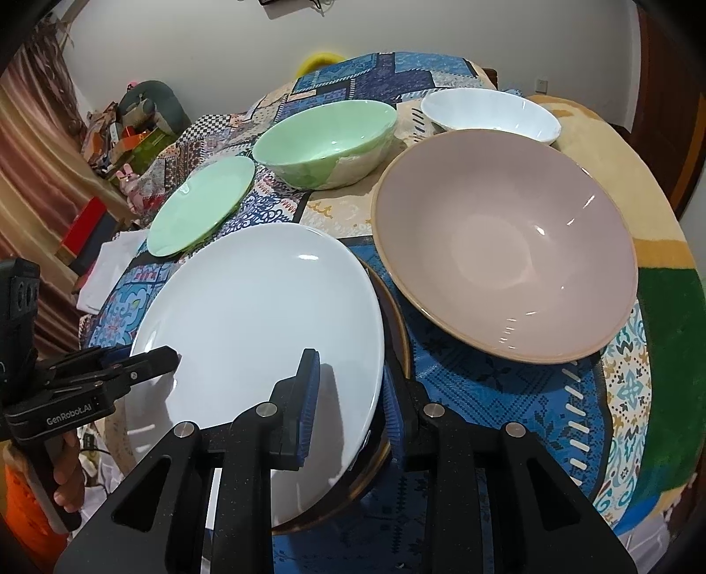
closer to viewer the dark-rimmed plate near (x=397, y=336) vs the white plate near (x=260, y=318) ... dark-rimmed plate
depth at the spot at (x=411, y=454) (millimetres) ... 63
the spot at (x=466, y=259) camera depth (millimetres) ... 158
the white plate near (x=260, y=318)–the dark-rimmed plate near (x=397, y=336) distance (millimetres) ... 79
which nearer the spot at (x=137, y=312) vs the spot at (x=341, y=74) ... spot at (x=137, y=312)
